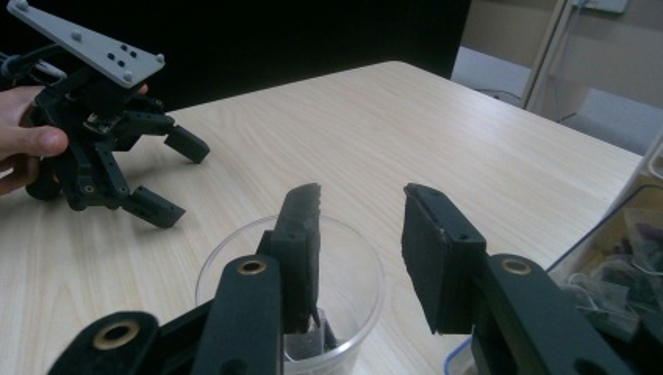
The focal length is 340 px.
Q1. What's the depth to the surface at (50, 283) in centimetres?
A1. 23.4cm

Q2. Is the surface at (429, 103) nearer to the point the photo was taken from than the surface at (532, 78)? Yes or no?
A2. Yes

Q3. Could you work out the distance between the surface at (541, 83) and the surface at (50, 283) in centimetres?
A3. 168.8cm

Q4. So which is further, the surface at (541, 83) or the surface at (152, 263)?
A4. The surface at (541, 83)

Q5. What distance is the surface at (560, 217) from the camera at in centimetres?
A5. 29.0cm

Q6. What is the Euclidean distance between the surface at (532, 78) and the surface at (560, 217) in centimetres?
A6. 140.8cm

